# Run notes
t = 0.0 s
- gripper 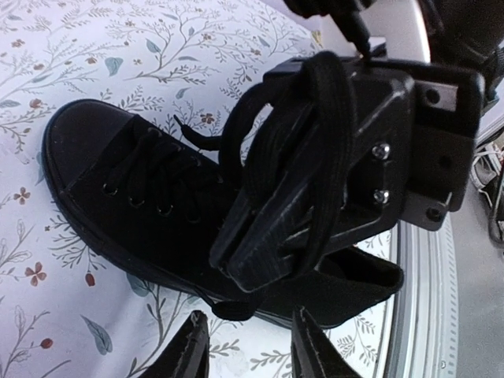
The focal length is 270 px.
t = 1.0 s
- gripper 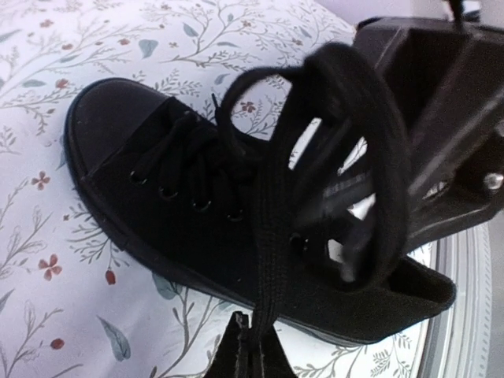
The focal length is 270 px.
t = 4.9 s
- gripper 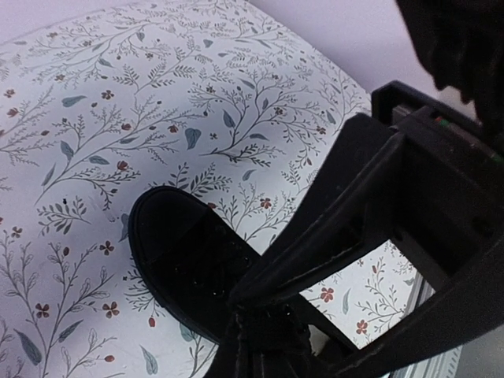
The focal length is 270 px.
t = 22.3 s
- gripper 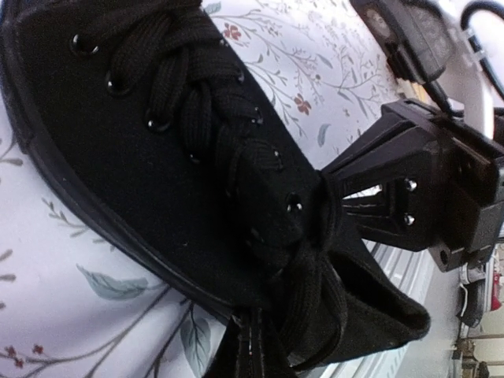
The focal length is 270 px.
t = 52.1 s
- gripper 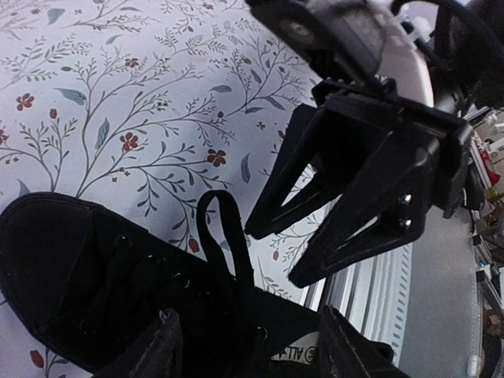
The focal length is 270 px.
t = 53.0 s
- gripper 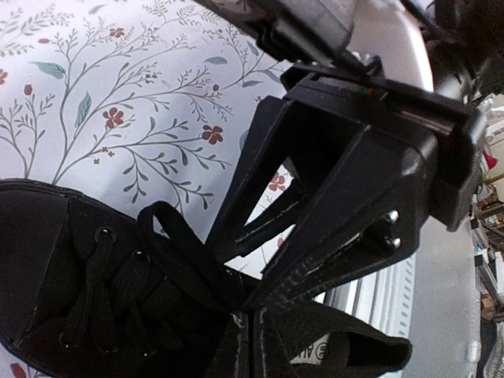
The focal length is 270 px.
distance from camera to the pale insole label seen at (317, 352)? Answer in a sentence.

The pale insole label seen at (317, 352) sits about 0.151 m away.

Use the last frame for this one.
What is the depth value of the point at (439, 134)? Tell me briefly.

Around 0.068 m.

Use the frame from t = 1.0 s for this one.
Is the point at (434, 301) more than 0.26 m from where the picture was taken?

no

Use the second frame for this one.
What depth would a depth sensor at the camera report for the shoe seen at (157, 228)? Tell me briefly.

Maybe 0.119 m.

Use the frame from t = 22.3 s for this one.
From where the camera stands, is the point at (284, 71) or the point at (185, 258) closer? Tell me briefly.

Going with the point at (185, 258).

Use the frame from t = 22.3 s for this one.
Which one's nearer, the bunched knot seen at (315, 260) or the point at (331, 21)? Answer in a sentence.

That would be the bunched knot seen at (315, 260).

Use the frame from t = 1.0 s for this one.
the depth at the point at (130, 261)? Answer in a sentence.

I'd say 0.135 m.

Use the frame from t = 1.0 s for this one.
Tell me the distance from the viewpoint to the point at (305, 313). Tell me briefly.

Around 0.124 m.

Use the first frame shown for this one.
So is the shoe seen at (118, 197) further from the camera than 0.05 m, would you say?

yes

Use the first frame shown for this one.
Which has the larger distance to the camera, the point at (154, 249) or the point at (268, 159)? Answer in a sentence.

The point at (154, 249) is further.

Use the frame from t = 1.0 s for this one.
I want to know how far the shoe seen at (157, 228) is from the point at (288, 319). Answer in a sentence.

The distance is about 0.080 m.

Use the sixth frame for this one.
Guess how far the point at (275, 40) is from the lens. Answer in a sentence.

I'd estimate 0.064 m.

